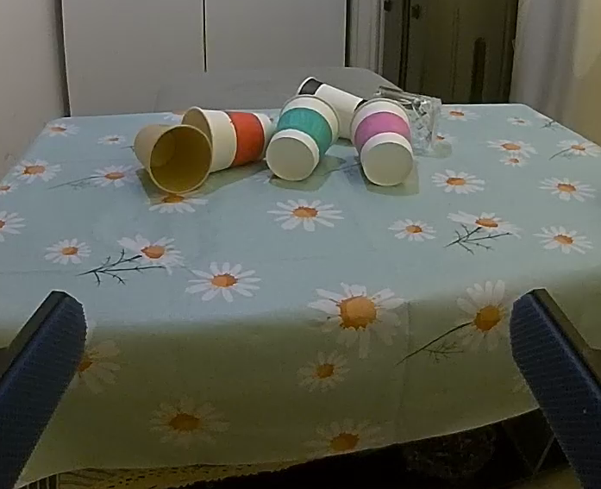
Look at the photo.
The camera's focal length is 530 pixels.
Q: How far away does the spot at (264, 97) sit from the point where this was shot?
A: It's about 101 cm away.
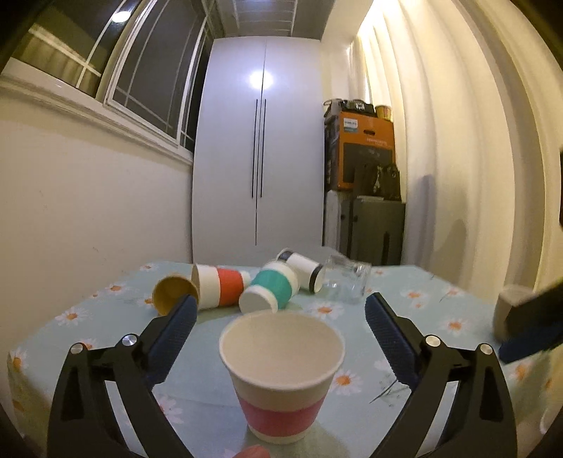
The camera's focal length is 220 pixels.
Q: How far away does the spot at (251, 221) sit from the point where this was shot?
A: It's about 167 cm away.
